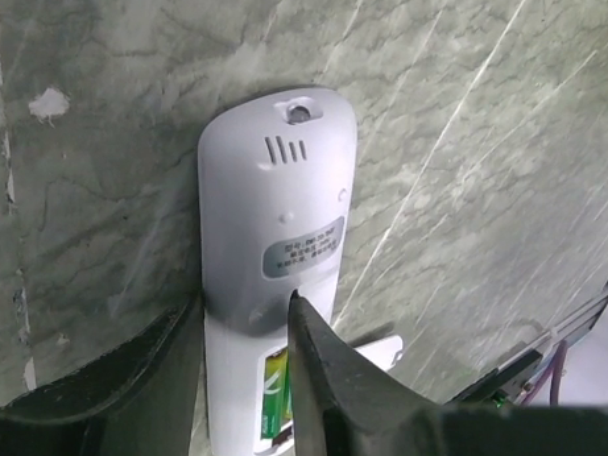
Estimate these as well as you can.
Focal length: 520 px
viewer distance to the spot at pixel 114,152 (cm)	11.0
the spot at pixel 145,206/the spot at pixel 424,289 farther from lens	spot at pixel 424,289
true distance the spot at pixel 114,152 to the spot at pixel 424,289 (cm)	18.7
